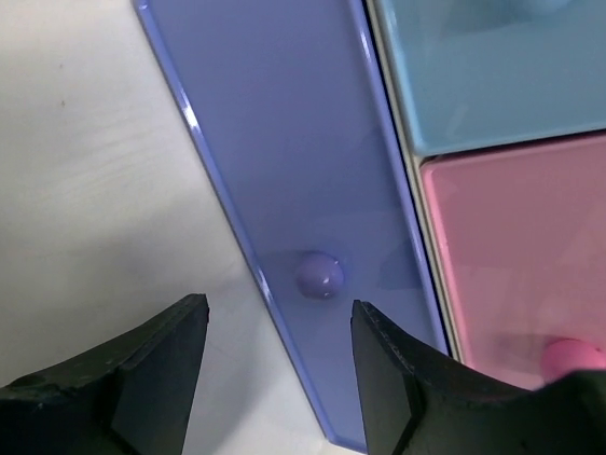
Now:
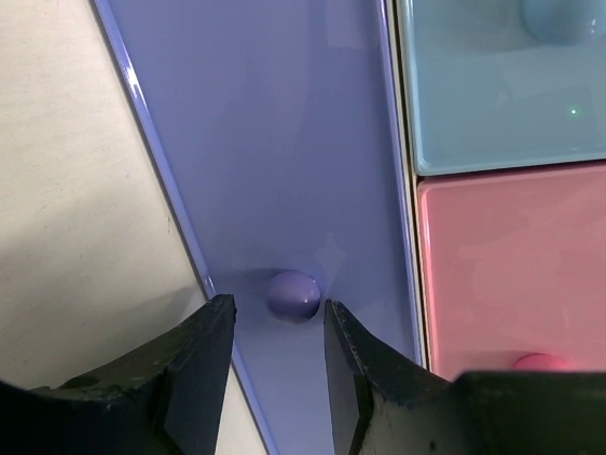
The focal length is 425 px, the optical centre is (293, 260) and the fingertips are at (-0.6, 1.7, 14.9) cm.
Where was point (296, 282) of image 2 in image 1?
[319, 263]
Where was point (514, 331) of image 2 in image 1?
[539, 313]
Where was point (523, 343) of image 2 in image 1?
[550, 326]
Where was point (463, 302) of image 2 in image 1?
[484, 283]
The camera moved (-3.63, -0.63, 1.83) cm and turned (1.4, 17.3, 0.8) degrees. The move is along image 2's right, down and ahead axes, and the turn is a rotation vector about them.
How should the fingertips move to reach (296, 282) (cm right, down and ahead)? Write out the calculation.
Match in image 1: (319, 263)
Lens distortion: small
Corrected for the turn = (319, 263) rotated by (-1.4, -17.3, -0.8) degrees = (189, 274)
Shift in x = 189 − 296 = -107 px
Pixels from centre = 189 − 293 = -104 px
Depth = (focal length × move right − pixels from centre × move ahead) / shift = (425 × (-3.63) − (-104) × 1.83) / (-107) = (-1542.75 − (-190.32)) / (-107) = -1352.43 / (-107) = 12.6 cm
Right of the camera = (x − centre x) × depth / focal length = (296 − 293) × 12.6 / 425 = 0.1 cm
Down from the camera = (y − centre y) × depth / focal length = (282 − 260) × 12.6 / 425 = 0.7 cm
Offset = (right, down, depth) − fingertips = (0.1, 0.7, 12.6) − (-0.6, 1.7, 14.9) = (0.7, -1.0, -2.3) cm
Between the fingers? no
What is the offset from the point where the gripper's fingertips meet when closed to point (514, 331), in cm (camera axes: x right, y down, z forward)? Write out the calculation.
Match in image 1: (539, 313)
Lens distortion: small
Corrected for the turn = (539, 313) rotated by (-1.4, -17.3, -0.8) degrees = (390, 315)
Shift in x = 390 − 514 = -124 px
Pixels from centre = 390 − 293 = 97 px
Depth = (focal length × move right − pixels from centre × move ahead) / shift = (425 × (-3.63) − 97 × 1.83) / (-124) = (-1542.75 − 177.51) / (-124) = -1720.26 / (-124) = 13.9 cm
Right of the camera = (x − centre x) × depth / focal length = (514 − 293) × 13.9 / 425 = 7.2 cm
Down from the camera = (y − centre y) × depth / focal length = (331 − 260) × 13.9 / 425 = 2.3 cm
Offset = (right, down, depth) − fingertips = (7.2, 2.3, 13.9) − (-0.6, 1.7, 14.9) = (7.8, 0.6, -1.0) cm
Between the fingers? no
